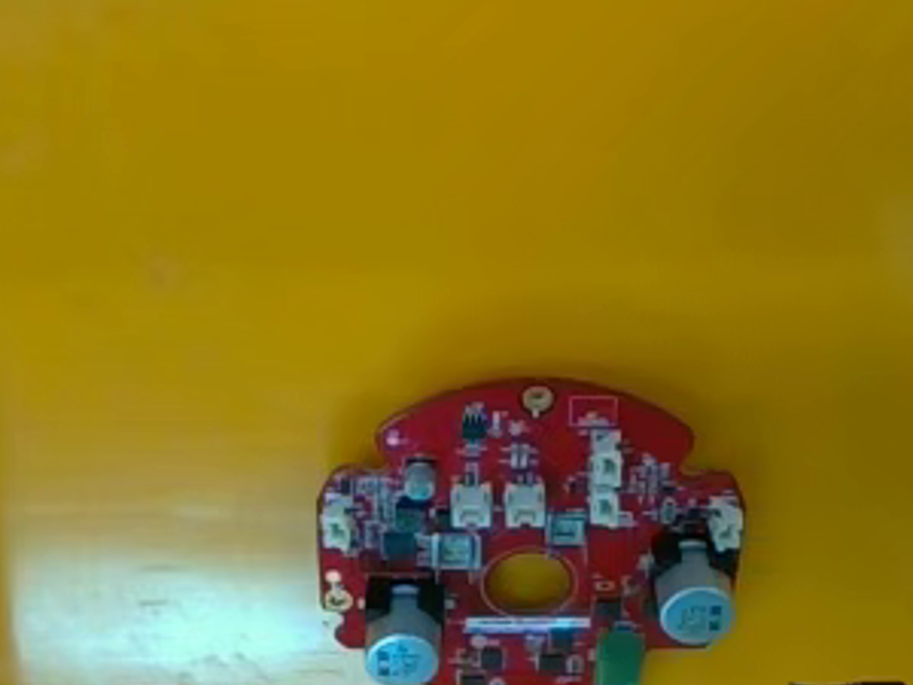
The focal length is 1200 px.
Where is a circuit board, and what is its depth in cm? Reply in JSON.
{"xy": [607, 494], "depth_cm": 24.7}
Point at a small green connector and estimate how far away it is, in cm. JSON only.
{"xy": [619, 659], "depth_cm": 26.7}
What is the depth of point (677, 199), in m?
0.25
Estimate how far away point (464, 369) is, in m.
0.26
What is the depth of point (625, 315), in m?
0.25
